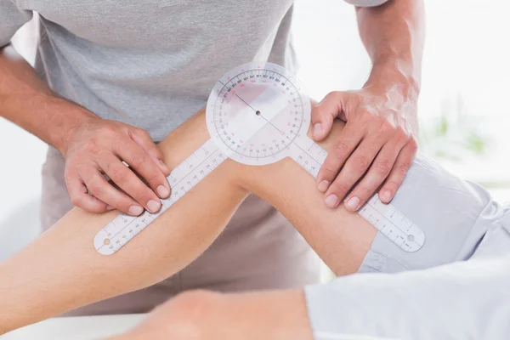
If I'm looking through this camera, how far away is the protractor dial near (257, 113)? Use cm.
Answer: 109.3 cm
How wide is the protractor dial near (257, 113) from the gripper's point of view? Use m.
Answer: 0.122 m
